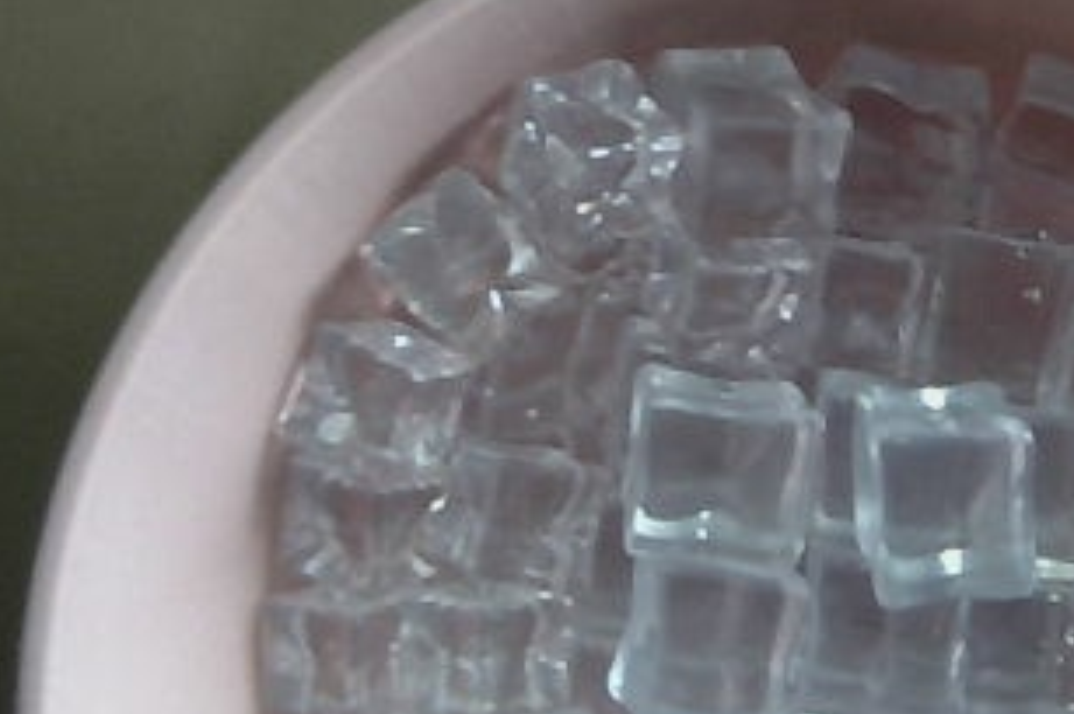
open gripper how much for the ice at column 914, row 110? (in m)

About 0.019 m, judging by the image.

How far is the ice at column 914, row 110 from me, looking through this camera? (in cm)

The camera is 23.4 cm from the ice at column 914, row 110.

